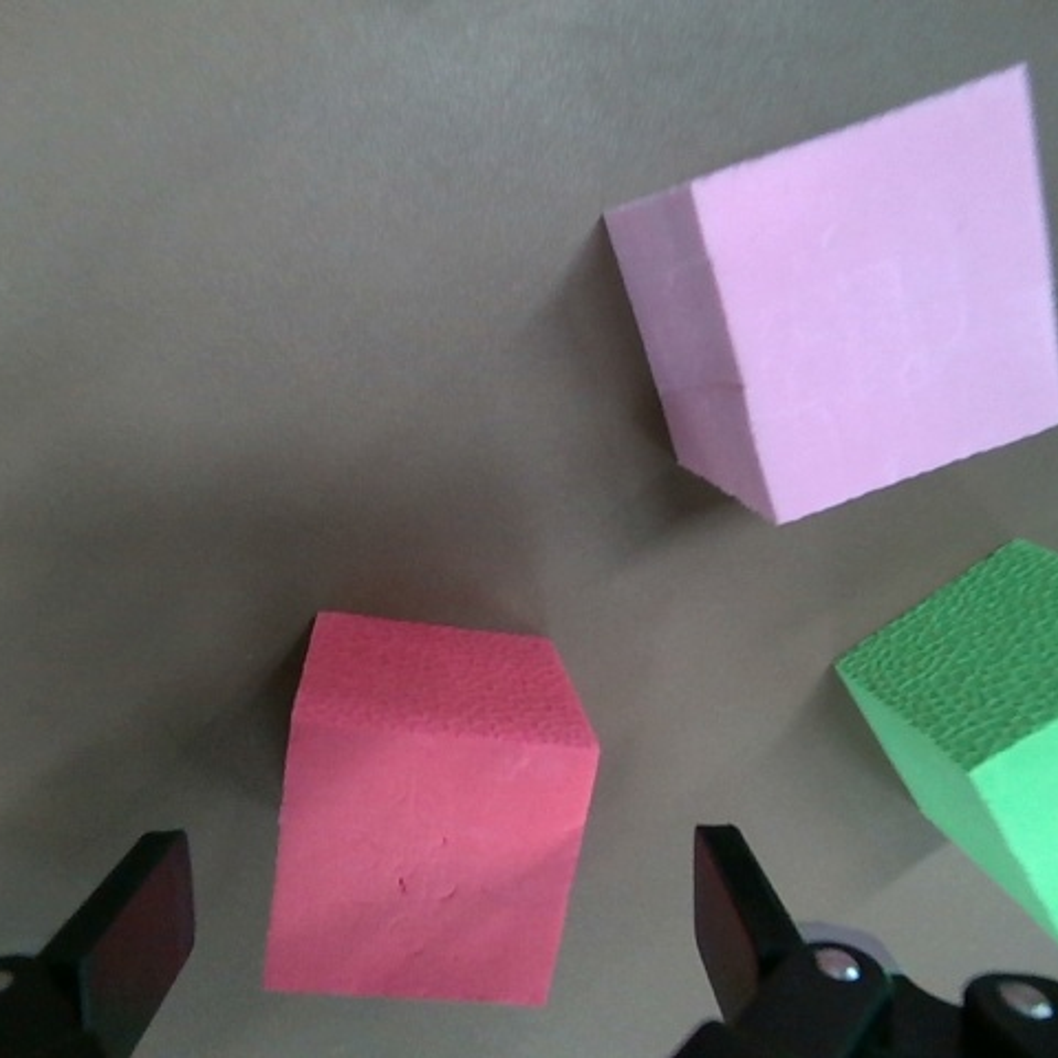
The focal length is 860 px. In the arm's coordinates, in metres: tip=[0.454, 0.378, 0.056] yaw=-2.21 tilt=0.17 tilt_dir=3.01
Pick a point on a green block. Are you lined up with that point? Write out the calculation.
Green block: at (1045, 739)
Spot straight below the gripper: (442, 842)
Gap right in the image ≈ 0.125 m
Gap up in the image ≈ 0.012 m
Image right, in the arm's axes = (cos(yaw), sin(yaw)) = (cos(-2.21), sin(-2.21)) = (-0.597, -0.803)
Image up, in the arm's axes = (-sin(yaw), cos(yaw)) = (0.803, -0.597)
Move = gap right × image right + gap up × image up = 0.125 × (-0.597, -0.803) + 0.012 × (0.803, -0.597) = (-0.065, -0.108) m
Goal = tip + move = (0.454, 0.378) + (-0.065, -0.108) = (0.389, 0.270) m
Distance to move = √((-0.065)² + (-0.108)²) = 0.126 m
Lined up (within 0.02 m)? 0.126 ≥ 0.02, so no
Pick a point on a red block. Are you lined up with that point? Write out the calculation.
Red block: at (426, 805)
Spot straight below the gripper: (442, 842)
Gap right in the image ≈ -0.003 m
Gap up in the image ≈ 0.009 m
Image right, in the arm's axes = (cos(yaw), sin(yaw)) = (cos(-2.21), sin(-2.21)) = (-0.597, -0.803)
Image up, in the arm's axes = (-sin(yaw), cos(yaw)) = (0.803, -0.597)
Move = gap right × image right + gap up × image up = -0.003 × (-0.597, -0.803) + 0.009 × (0.803, -0.597) = (0.009, -0.003) m
Goal = tip + move = (0.454, 0.378) + (0.009, -0.003) = (0.463, 0.375) m
Distance to move = √(0.009² + (-0.003)²) = 0.009 m
Lined up (within 0.02 m)? 0.009 < 0.02, so yes
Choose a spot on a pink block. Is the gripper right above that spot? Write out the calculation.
Pink block: at (845, 287)
Spot straight below the gripper: (442, 842)
Gap right in the image ≈ 0.072 m
Gap up in the image ≈ 0.102 m
Image right, in the arm's axes = (cos(yaw), sin(yaw)) = (cos(-2.21), sin(-2.21)) = (-0.597, -0.803)
Image up, in the arm's axes = (-sin(yaw), cos(yaw)) = (0.803, -0.597)
Move = gap right × image right + gap up × image up = 0.072 × (-0.597, -0.803) + 0.102 × (0.803, -0.597) = (0.039, -0.119) m
Goal = tip + move = (0.454, 0.378) + (0.039, -0.119) = (0.493, 0.259) m
Distance to move = √(0.039² + (-0.119)²) = 0.125 m
Lined up (within 0.02 m)? 0.125 ≥ 0.02, so no
